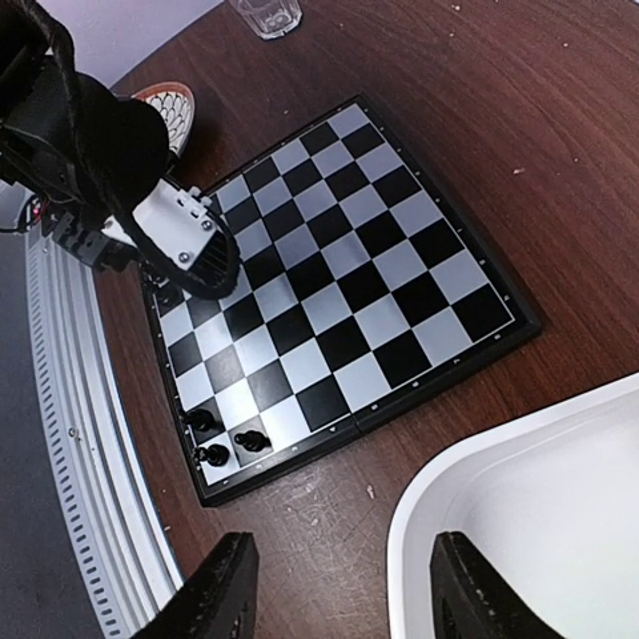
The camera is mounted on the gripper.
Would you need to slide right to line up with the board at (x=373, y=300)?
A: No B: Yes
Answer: B
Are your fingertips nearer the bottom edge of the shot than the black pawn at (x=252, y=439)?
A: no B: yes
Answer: B
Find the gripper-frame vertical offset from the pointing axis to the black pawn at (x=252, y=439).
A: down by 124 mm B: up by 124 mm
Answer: A
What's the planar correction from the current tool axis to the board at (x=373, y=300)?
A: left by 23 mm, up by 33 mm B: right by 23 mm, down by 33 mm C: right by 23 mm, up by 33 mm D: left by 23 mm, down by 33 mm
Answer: B
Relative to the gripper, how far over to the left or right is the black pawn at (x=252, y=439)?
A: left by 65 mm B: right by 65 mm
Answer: A
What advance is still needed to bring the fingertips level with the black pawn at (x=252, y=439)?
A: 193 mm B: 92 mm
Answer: A
